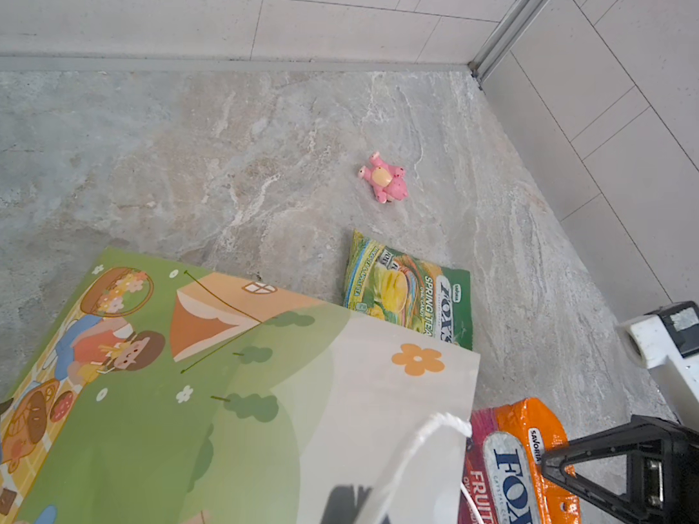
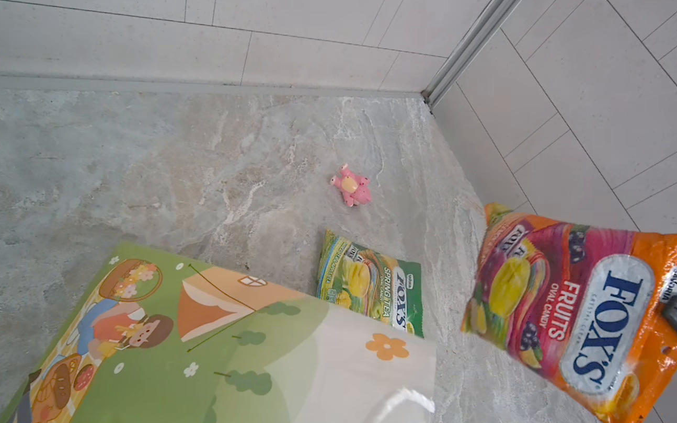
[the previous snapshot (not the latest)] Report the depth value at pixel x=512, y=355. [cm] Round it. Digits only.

53

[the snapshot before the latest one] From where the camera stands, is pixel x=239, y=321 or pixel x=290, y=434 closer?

pixel x=290, y=434

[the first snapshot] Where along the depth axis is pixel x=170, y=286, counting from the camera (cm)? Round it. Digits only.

26

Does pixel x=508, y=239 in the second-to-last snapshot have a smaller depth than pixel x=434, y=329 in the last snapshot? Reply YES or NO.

NO

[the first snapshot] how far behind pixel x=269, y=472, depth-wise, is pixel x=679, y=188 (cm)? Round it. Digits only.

44

